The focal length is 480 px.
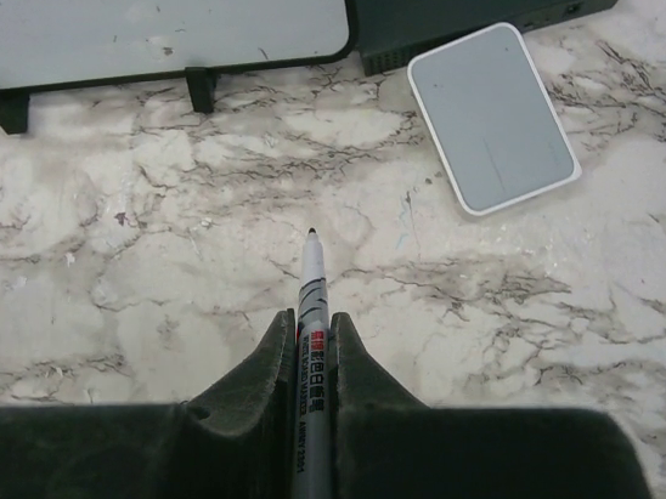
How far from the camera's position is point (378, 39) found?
0.938ft

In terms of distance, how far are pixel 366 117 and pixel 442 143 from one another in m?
0.058

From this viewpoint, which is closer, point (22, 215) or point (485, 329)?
point (485, 329)

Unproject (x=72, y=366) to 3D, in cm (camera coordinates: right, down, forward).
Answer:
(-17.6, 7.9, 31.9)

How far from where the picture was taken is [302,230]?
30.6 centimetres

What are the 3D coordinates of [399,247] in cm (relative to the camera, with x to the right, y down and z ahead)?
(4.1, -0.1, 29.5)

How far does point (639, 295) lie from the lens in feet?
0.891

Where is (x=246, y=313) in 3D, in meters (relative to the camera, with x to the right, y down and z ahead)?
(-0.056, 0.041, 0.305)

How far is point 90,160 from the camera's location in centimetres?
33.3

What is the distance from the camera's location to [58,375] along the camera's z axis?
1.048 ft

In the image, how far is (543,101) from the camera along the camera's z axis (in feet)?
0.890

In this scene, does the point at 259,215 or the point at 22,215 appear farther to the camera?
the point at 22,215

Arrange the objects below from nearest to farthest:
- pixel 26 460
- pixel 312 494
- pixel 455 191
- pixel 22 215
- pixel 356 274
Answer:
pixel 26 460 → pixel 312 494 → pixel 455 191 → pixel 356 274 → pixel 22 215

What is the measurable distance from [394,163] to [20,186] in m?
0.264

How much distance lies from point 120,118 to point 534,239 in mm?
286

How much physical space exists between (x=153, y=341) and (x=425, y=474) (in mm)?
311

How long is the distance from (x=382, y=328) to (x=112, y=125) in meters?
0.232

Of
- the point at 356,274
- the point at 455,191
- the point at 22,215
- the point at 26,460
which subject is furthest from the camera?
the point at 22,215

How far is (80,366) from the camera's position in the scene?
0.318m

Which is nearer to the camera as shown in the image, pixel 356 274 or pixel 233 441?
pixel 233 441

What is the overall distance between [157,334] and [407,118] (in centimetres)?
21.4

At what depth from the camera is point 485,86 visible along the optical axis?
277mm

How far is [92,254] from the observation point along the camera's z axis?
325mm
